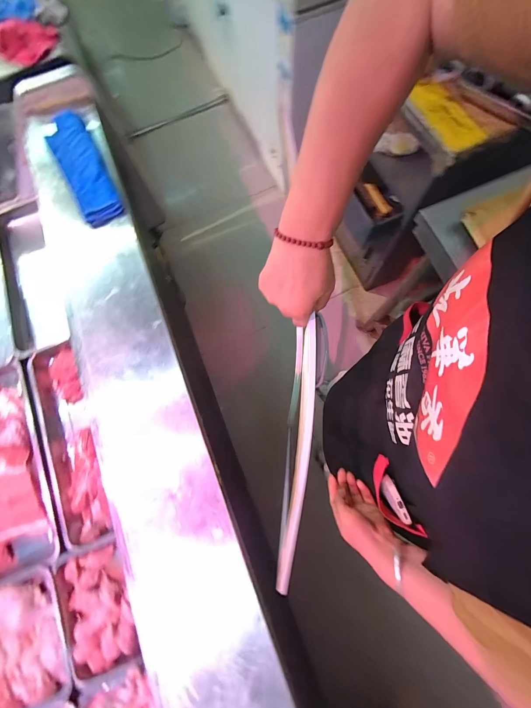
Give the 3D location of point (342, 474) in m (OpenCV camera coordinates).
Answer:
(0.149, 0.232, 0.544)

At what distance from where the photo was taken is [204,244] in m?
1.540

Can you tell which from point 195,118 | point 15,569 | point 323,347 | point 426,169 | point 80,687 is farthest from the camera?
point 195,118

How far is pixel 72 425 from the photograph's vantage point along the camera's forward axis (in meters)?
0.824

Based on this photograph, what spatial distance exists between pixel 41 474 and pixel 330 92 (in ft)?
3.391

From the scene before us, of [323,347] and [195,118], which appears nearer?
[323,347]

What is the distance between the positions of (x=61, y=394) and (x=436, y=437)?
0.951 m

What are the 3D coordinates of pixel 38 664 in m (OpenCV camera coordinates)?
(-0.534, 0.729, 0.660)

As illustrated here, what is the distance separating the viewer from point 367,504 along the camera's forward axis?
50.9 centimetres

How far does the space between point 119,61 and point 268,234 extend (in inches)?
66.78

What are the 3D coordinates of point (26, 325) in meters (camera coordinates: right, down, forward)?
(-0.769, -0.092, 0.906)

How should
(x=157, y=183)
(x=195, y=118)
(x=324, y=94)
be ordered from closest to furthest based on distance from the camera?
(x=324, y=94)
(x=195, y=118)
(x=157, y=183)

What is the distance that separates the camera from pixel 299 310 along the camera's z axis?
1.131 feet

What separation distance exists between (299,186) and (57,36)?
1.128 meters

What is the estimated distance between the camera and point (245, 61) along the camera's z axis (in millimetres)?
1122

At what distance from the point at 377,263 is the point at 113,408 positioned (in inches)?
46.13

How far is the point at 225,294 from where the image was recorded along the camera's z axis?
1.682 metres

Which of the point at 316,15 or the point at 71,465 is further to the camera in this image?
the point at 316,15

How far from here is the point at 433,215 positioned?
66.7 centimetres

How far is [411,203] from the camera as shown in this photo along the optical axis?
0.935 metres

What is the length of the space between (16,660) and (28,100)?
1419 millimetres

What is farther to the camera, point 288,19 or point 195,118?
point 195,118

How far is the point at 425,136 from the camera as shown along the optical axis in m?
0.738
